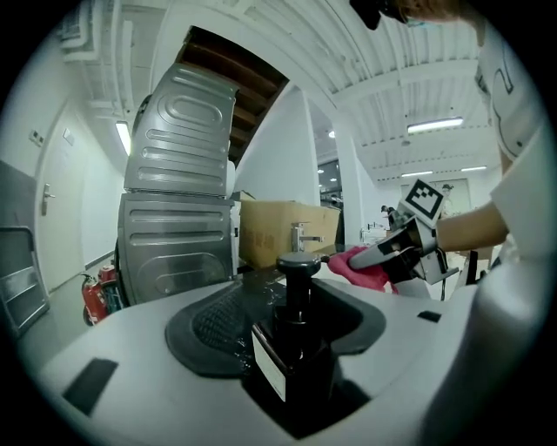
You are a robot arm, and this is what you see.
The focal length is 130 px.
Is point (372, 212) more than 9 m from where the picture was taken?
No

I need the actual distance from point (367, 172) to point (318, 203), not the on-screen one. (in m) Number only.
4.12

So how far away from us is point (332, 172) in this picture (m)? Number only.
3.81

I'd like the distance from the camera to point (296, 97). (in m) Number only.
1.29

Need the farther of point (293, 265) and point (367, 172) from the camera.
point (367, 172)

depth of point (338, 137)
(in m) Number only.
1.76

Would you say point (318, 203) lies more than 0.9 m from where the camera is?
Yes

